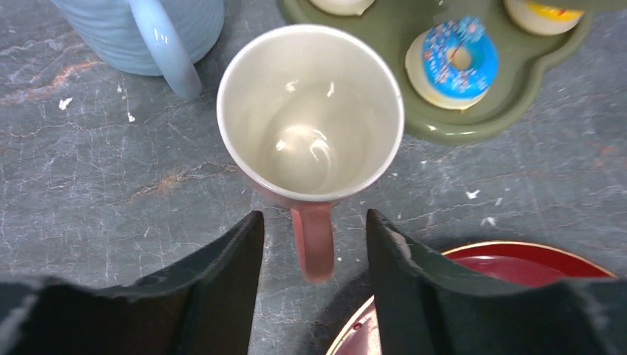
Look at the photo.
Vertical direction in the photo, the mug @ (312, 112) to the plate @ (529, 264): down.
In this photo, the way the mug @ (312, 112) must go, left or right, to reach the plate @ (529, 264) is right.
